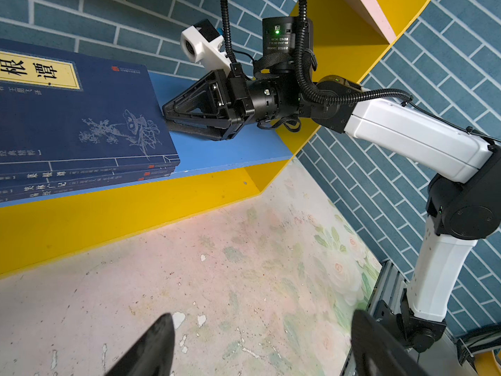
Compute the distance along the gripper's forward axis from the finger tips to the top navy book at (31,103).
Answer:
15.9 centimetres
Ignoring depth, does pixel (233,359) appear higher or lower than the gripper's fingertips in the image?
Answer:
lower
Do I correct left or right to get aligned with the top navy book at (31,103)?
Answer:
left
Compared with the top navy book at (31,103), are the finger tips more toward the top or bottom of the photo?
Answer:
bottom
